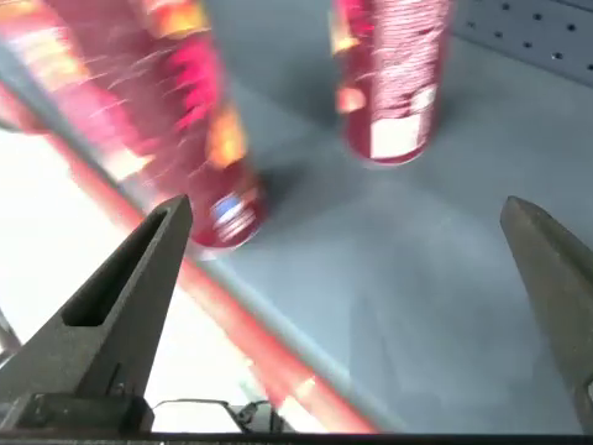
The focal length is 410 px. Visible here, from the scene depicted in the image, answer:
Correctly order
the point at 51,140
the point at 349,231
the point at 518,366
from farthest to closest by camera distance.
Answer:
the point at 51,140, the point at 349,231, the point at 518,366

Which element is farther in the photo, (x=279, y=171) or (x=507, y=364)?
(x=279, y=171)

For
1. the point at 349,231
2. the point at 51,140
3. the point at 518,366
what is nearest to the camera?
the point at 518,366

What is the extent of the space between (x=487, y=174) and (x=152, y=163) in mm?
209

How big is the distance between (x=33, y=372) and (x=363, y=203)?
22.4 centimetres

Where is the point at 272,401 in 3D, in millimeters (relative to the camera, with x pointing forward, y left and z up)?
(232, 14, -102)

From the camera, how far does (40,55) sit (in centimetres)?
13.9

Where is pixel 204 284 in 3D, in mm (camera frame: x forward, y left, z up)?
(257, 58, -39)

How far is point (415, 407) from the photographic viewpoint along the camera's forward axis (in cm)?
19.9

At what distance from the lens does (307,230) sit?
265 millimetres

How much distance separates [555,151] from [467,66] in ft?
0.336

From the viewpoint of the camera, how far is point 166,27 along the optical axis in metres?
0.141

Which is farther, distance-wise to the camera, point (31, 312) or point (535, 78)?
point (31, 312)

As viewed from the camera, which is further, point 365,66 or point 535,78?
point 535,78

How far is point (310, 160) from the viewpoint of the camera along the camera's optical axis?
29.7 centimetres

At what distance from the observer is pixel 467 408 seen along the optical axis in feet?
0.638

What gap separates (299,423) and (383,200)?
144mm

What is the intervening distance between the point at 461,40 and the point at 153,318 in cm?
35.0

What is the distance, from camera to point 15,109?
40.1 cm

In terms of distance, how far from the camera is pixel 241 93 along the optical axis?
13.82 inches

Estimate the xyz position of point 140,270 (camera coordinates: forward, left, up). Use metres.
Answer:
(0.086, 0.033, -0.010)

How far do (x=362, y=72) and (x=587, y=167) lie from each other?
0.544ft

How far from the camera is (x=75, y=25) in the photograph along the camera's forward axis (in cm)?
12.9
